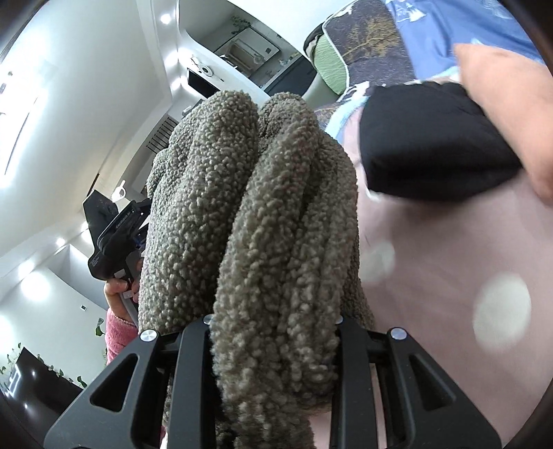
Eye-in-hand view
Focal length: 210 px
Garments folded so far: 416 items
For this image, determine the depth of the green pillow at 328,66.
3.3 feet.
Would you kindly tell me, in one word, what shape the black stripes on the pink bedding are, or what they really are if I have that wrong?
Dots
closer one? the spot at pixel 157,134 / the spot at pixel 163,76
The spot at pixel 163,76.
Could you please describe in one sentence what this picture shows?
A tilted view of a bedroom shows a fluffy brown-grey piece of fabric in front of the camera, with a bed and several pillows beside it.
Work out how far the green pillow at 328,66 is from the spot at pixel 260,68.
8.3 feet.
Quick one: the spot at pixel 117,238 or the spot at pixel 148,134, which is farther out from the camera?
The spot at pixel 148,134.
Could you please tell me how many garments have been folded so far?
So far, 416 items have been folded.
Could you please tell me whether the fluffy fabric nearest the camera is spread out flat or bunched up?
The fluffy fabric is bunched up.
